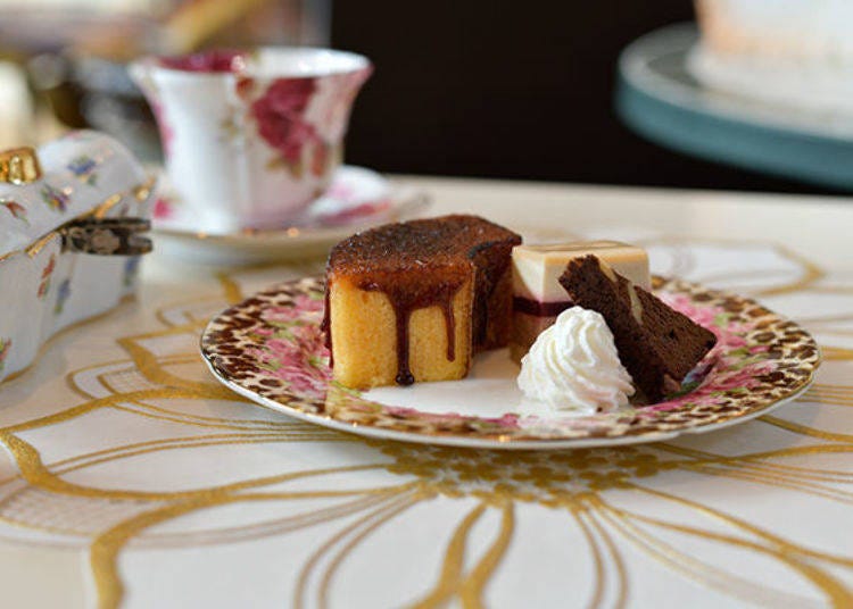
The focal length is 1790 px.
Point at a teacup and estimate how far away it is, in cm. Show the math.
Position in the image: (250, 128)
Opposite edges: (164, 151), (369, 76)
Apparent span = √((369 - 164)² + (151 - 76)²) = 218 px
Physical span ≈ 9.3 cm
Depth = focal length · physical span / apparent span = 1790 · 9.3 / 218 = 76.4 cm
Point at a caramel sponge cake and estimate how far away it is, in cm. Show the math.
Position in the image: (419, 299)
Opposite edges: (332, 347), (519, 242)
Apparent span = √((519 - 332)² + (347 - 242)²) = 214 px
Physical span ≈ 7.0 cm
Depth = focal length · physical span / apparent span = 1790 · 7.0 / 214 = 58.6 cm
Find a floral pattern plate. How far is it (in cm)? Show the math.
Position in the image: (488, 395)
Opposite edges: (210, 368), (811, 377)
Apparent span = √((811 - 210)² + (377 - 368)²) = 601 px
Physical span ≈ 19.2 cm
Depth = focal length · physical span / apparent span = 1790 · 19.2 / 601 = 57.2 cm
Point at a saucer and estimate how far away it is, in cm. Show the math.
Position in the image: (301, 233)
Opposite edges: (156, 247), (427, 197)
Apparent span = √((427 - 156)² + (247 - 197)²) = 276 px
Physical span ≈ 12.0 cm
Depth = focal length · physical span / apparent span = 1790 · 12.0 / 276 = 77.8 cm
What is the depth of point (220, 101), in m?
0.746
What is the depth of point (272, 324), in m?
0.617
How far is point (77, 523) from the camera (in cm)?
49.7
